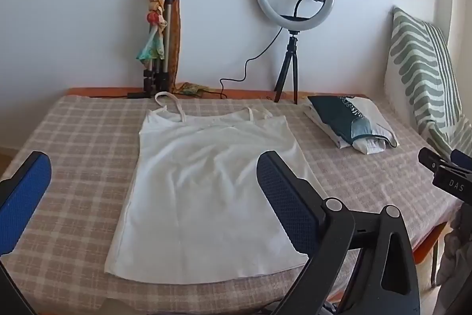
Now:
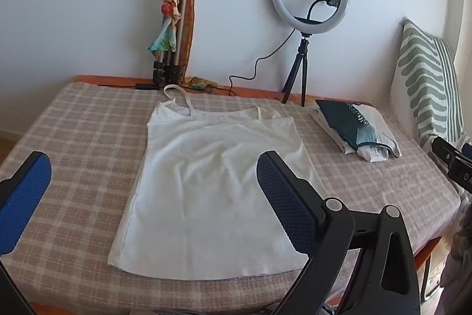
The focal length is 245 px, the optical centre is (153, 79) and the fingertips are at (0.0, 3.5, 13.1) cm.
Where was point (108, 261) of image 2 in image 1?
[105, 268]
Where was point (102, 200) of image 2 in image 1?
[97, 210]
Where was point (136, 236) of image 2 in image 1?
[131, 243]
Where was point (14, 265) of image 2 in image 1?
[16, 276]
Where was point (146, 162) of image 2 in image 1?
[139, 170]
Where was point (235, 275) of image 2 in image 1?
[231, 277]
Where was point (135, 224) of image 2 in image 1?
[129, 231]
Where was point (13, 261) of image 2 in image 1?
[14, 272]
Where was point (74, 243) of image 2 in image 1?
[71, 253]
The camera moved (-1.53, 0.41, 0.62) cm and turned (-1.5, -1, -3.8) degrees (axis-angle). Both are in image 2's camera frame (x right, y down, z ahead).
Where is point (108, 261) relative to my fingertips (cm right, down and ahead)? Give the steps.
Match in image 1: (105, 268)
Lens distortion: too large to triangulate
Depth by eye ≈ 21.7 cm
Right of the camera ≈ -5.1 cm
Down from the camera ≈ 20.6 cm
Offset = (right, down, depth) − fingertips = (-5.1, 20.6, 21.7) − (0.0, 3.5, 13.1) = (-5.1, 17.1, 8.6) cm
Is that point where the fingertips would close? no
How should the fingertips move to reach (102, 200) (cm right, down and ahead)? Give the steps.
Match in image 1: (97, 210)
Lens distortion: too large to triangulate
Depth by eye ≈ 31.2 cm
Right of the camera ≈ -7.2 cm
Down from the camera ≈ 17.2 cm
Offset = (right, down, depth) − fingertips = (-7.2, 17.2, 31.2) − (0.0, 3.5, 13.1) = (-7.2, 13.7, 18.1) cm
Is that point where the fingertips would close? no
